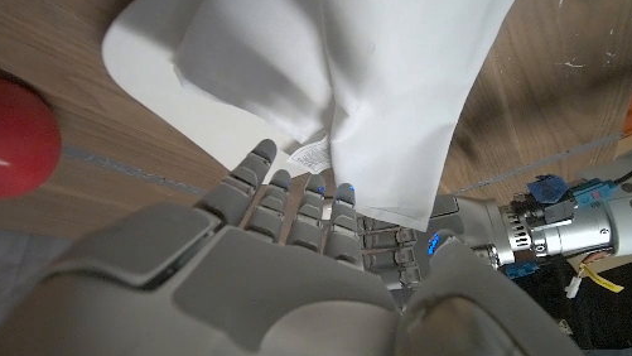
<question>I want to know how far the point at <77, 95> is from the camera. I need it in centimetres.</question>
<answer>22.0</answer>
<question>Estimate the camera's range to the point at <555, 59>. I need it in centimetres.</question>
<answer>24.5</answer>
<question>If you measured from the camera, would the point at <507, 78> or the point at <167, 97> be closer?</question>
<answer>point at <167, 97></answer>
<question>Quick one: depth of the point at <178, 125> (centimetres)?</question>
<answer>25.0</answer>
